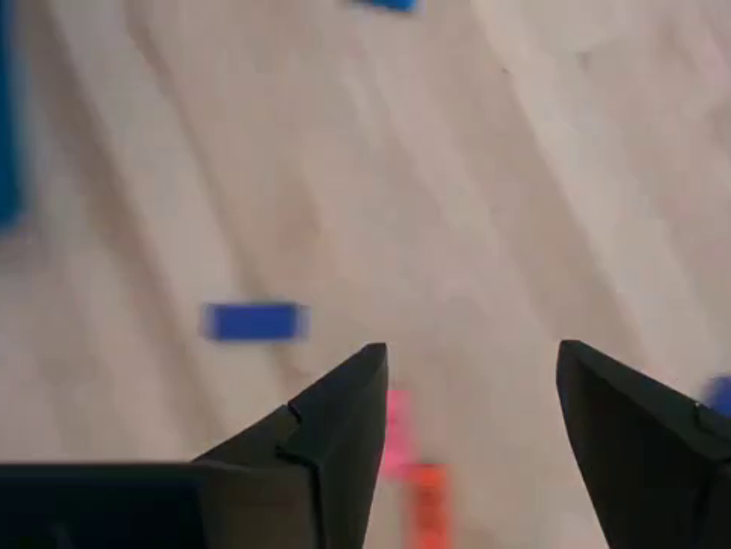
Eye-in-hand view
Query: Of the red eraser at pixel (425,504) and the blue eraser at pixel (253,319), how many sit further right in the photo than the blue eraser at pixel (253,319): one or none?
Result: One
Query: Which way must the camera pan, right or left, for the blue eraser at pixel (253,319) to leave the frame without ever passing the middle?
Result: Right
